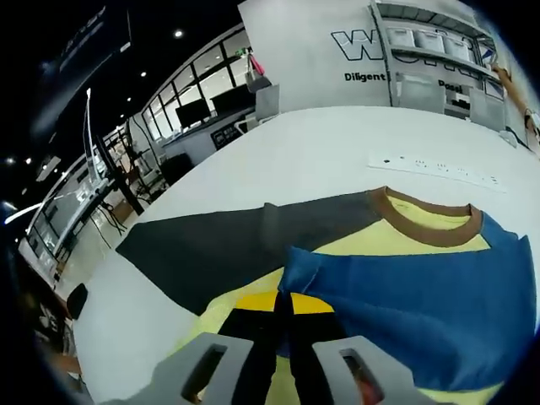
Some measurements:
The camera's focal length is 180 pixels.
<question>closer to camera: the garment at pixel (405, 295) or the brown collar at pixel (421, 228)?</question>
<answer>It's the garment.</answer>
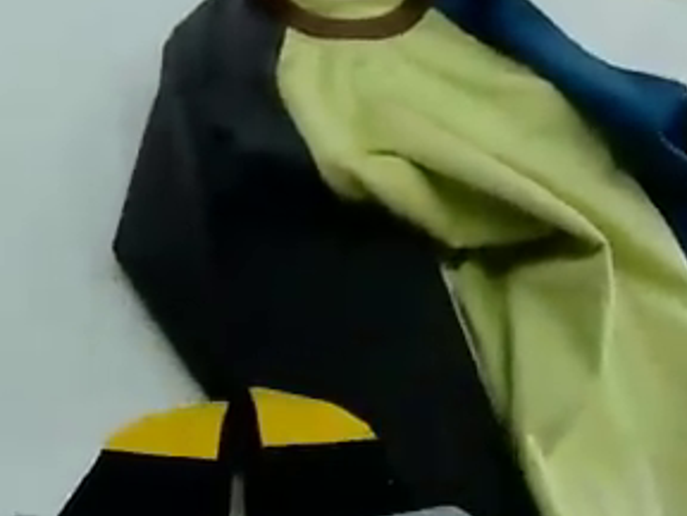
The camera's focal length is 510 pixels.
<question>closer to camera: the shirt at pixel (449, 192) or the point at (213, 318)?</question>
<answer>It's the point at (213, 318).</answer>
